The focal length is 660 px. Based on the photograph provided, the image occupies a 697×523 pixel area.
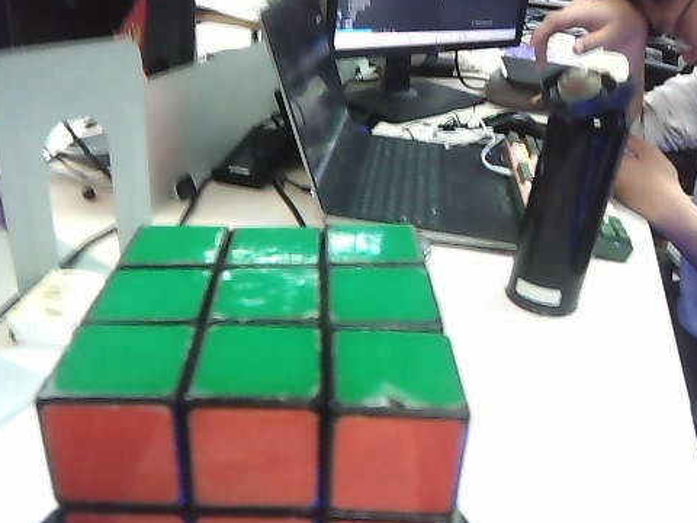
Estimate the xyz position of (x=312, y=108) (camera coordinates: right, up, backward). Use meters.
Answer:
(-0.045, 0.196, -0.838)

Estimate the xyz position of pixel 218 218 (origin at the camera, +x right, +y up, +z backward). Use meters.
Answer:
(-0.162, 0.054, -0.815)

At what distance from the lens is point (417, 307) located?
4.03 inches

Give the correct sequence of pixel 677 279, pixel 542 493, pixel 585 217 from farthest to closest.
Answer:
pixel 677 279, pixel 585 217, pixel 542 493

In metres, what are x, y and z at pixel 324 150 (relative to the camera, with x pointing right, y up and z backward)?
(-0.031, 0.146, -0.860)

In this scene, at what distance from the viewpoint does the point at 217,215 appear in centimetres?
82.0

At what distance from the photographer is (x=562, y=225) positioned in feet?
2.081

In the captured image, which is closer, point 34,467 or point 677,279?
point 34,467

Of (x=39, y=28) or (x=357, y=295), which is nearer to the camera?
(x=357, y=295)

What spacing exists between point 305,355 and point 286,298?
0.014 metres

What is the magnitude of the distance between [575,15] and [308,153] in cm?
42.7

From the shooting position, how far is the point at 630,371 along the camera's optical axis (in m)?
0.619

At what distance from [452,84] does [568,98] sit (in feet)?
3.389

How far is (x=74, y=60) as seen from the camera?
0.535m

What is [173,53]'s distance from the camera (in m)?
0.901

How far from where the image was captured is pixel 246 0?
119.9 centimetres

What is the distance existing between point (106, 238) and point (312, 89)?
0.325 meters

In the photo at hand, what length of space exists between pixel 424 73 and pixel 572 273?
3.478 feet

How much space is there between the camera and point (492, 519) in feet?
1.471

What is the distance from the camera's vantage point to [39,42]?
812 mm

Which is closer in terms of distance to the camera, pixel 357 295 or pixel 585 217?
pixel 357 295

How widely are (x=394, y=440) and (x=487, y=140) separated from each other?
1.111 meters

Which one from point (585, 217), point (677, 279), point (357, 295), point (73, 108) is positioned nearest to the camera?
point (357, 295)
